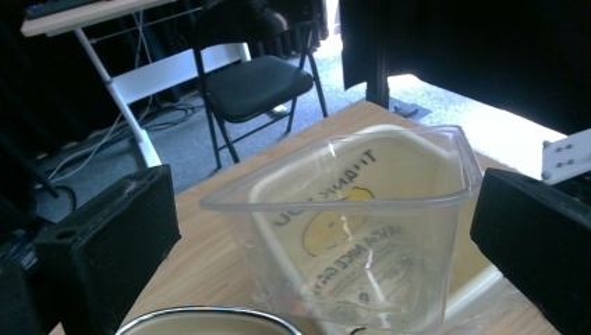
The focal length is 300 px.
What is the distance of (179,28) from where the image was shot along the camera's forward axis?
5.867 ft

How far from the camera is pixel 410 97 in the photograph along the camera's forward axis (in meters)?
1.678

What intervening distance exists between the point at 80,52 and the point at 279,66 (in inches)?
48.22

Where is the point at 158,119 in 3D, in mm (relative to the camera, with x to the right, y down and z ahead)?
(-888, -313, 1965)

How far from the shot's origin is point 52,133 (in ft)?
5.741

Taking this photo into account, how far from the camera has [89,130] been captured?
73.18 inches

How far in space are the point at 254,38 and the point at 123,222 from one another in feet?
3.047

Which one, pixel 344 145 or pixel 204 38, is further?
pixel 204 38

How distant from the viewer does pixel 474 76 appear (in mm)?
1232

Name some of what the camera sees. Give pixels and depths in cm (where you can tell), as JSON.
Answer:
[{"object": "tub", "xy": [356, 224]}, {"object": "bowl", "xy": [209, 318], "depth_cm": 19.3}]

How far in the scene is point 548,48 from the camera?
0.976 metres

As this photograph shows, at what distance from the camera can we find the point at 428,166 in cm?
26.1

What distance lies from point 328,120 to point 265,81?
2.025 feet

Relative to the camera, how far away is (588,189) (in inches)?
8.94

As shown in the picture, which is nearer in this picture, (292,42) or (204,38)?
(204,38)

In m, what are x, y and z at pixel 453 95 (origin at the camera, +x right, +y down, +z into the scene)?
(0.860, -0.386, 1.619)

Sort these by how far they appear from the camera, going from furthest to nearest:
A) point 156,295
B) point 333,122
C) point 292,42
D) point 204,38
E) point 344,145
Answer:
1. point 292,42
2. point 204,38
3. point 333,122
4. point 156,295
5. point 344,145

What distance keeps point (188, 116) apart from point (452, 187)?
6.198 feet
